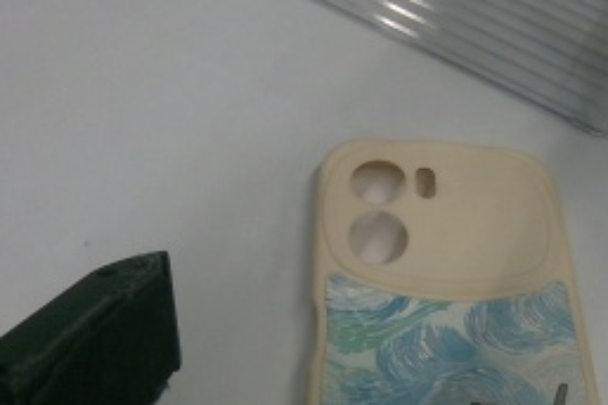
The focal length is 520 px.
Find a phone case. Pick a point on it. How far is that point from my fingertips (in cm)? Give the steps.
Where the fingertips would meet: at (424, 271), depth ≈ 11.4 cm
Phone case: at (445, 344), depth ≈ 14.3 cm
Ahead = object depth - fingertip depth = 14.3 - 11.4 = 2.9 cm
Right of the fingertips ≈ 0.9 cm
Down from the fingertips ≈ 2.2 cm
Straight-line distance = √(ahead² + right² + down²) = √(2.9² + 0.9² + 2.2²) = 3.7 cm
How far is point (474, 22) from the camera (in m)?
0.231
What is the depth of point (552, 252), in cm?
16.3
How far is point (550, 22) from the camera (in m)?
0.235
